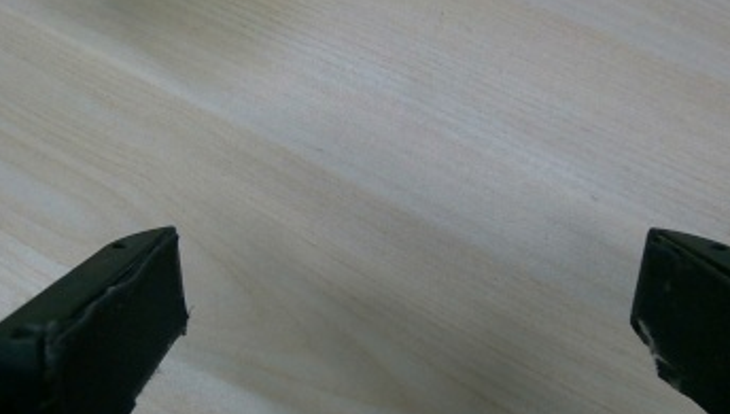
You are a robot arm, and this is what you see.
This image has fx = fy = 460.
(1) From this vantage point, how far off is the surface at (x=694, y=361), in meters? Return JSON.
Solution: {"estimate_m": 0.075}
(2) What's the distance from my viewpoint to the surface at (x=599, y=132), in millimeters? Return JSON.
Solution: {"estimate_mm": 140}
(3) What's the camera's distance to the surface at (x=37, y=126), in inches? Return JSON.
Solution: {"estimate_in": 5.9}
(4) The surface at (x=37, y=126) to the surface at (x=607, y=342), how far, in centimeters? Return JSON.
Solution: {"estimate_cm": 18.6}
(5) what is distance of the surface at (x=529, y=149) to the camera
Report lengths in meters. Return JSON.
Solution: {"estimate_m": 0.140}
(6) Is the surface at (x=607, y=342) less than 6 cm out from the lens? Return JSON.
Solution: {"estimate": false}
